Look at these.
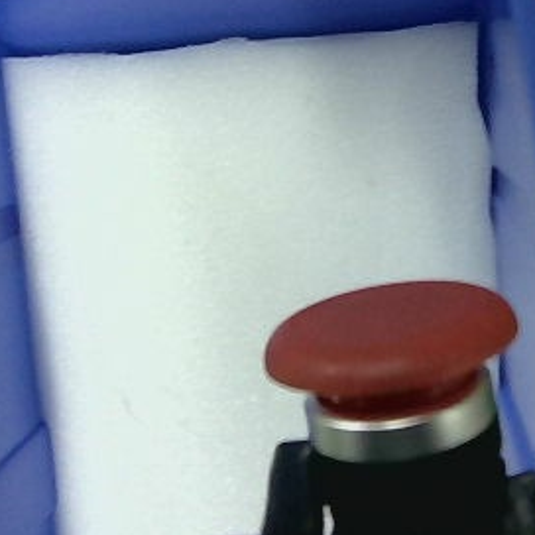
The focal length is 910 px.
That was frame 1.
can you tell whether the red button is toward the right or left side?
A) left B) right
B)
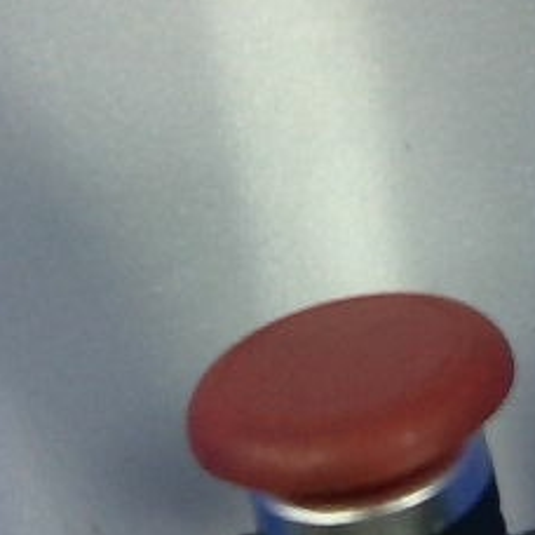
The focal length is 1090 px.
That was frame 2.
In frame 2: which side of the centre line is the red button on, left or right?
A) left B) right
B)
